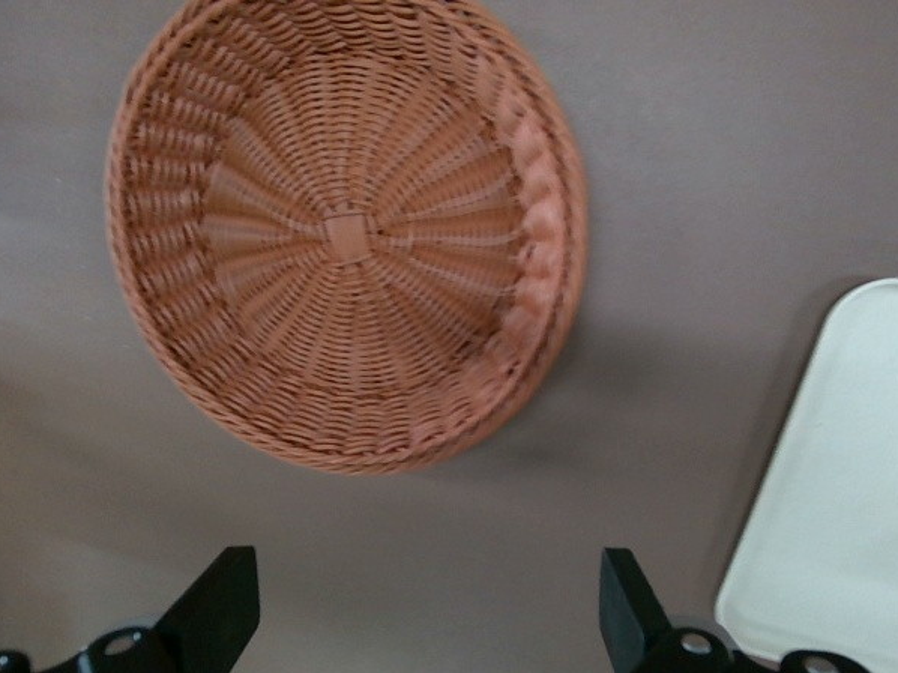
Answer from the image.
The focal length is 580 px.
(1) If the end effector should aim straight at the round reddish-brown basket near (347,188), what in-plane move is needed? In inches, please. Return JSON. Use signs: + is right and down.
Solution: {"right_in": -2.7, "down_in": -5.2}
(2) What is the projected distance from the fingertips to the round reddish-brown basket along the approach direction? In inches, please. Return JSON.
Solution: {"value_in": 9.3}
